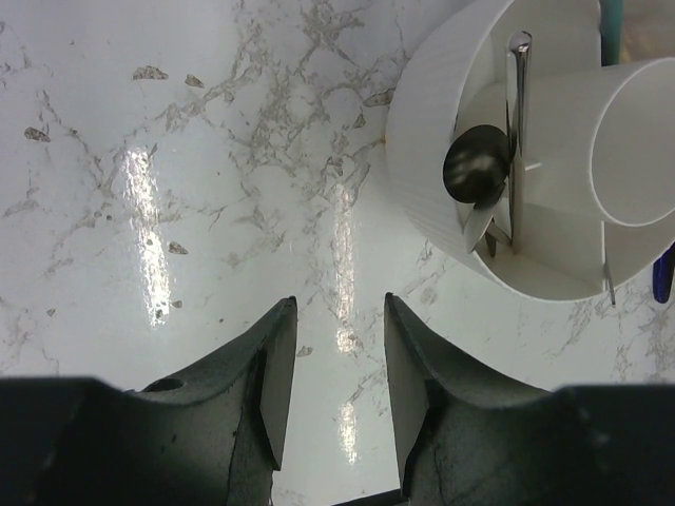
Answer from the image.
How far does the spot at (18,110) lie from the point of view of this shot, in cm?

around 19.5 cm

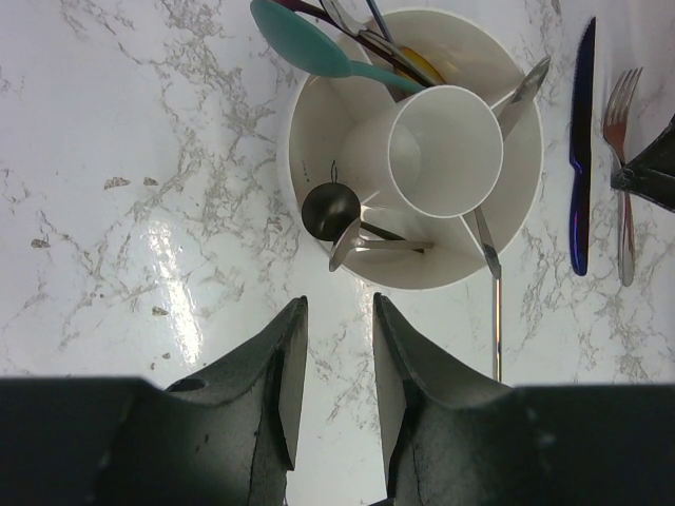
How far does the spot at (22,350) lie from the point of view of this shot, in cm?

around 27.3 cm

